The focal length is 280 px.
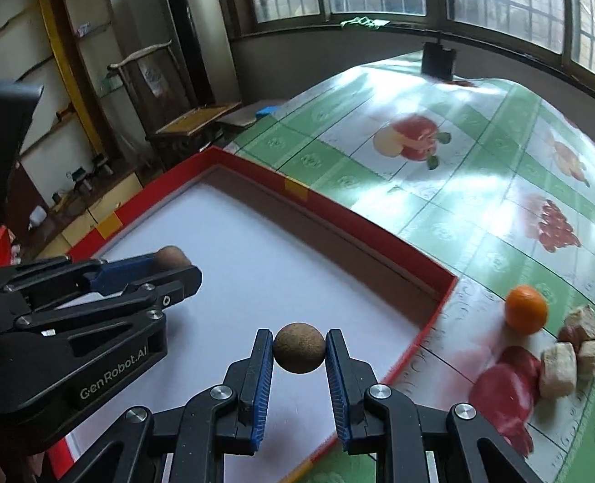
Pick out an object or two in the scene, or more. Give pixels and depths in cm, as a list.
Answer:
- cloth (474, 173): 25.5 cm
- tray (337, 211): 19.6 cm

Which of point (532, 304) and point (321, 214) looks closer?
point (532, 304)

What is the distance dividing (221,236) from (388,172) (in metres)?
0.171

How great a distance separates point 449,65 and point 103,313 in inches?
20.48

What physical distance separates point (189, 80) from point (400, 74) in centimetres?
159.7

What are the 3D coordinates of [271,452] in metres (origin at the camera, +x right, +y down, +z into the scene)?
(-0.013, 0.106, 0.112)

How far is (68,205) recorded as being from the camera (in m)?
1.342

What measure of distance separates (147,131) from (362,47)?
49.47 inches

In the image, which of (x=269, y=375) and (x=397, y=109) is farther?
(x=397, y=109)

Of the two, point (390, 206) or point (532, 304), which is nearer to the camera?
point (532, 304)

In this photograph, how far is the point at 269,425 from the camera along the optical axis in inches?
4.81

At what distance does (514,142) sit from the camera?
27.5 cm

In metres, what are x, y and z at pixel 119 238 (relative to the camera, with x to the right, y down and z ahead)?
(-0.178, -0.006, 0.241)

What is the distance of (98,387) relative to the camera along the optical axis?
0.060 metres

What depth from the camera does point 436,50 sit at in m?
0.335

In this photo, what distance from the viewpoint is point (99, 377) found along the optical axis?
0.200 ft

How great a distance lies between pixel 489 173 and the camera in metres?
0.253

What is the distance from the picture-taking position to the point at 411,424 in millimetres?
56
